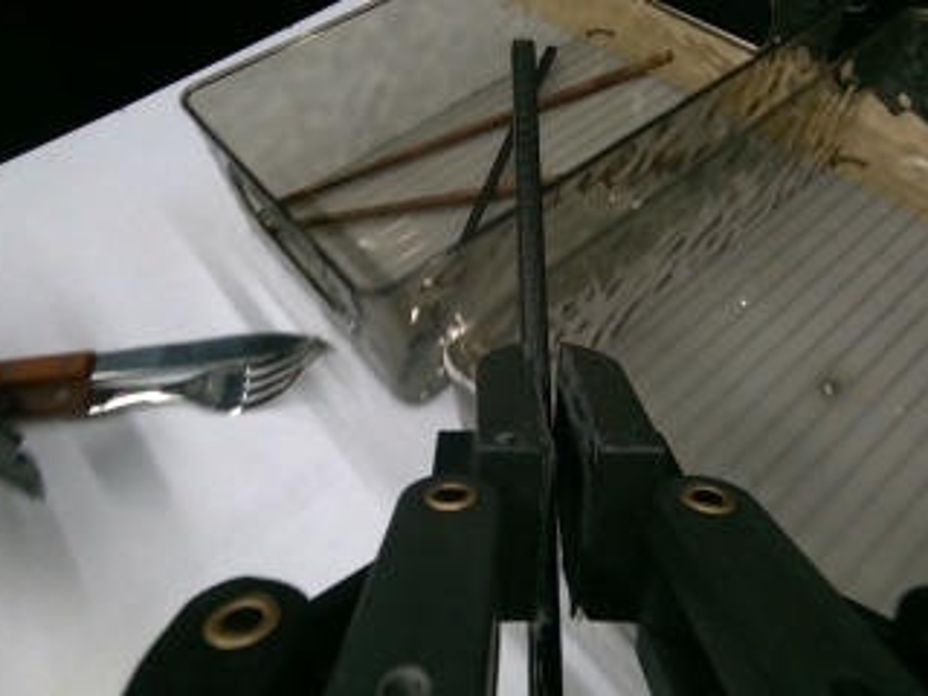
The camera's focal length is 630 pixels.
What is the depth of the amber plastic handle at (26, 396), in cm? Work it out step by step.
Actual size ≈ 2.5 cm
Edges: (23, 361), (29, 416)
Size in pixels = sqrt((29 - 23)^2 + (416 - 361)^2) = 55 px
Depth = focal length * actual size / size in pixels = 630 * 2.5 / 55 = 28.6 cm
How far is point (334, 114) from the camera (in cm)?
32.4
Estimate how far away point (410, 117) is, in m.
0.35
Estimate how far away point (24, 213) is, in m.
0.35
